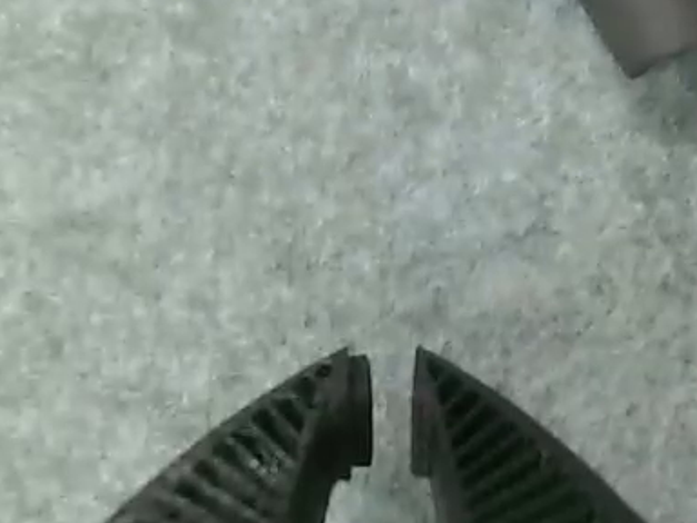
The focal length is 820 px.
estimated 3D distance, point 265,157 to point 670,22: 66 mm.
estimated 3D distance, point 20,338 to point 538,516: 86 mm.
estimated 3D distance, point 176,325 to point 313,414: 35 mm.
